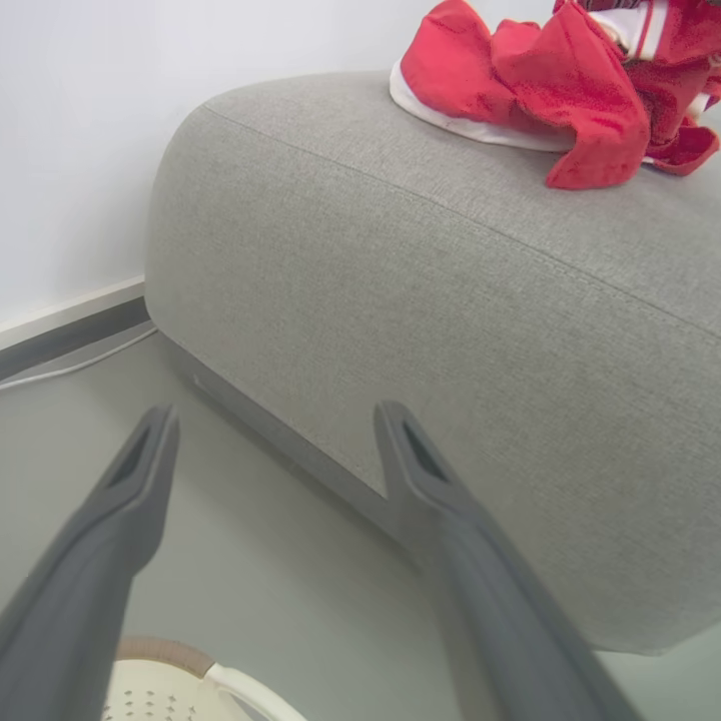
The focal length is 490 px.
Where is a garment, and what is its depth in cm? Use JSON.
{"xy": [598, 83], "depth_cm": 28.9}
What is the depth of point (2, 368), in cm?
57.4
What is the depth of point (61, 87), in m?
0.455
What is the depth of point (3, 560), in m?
0.420
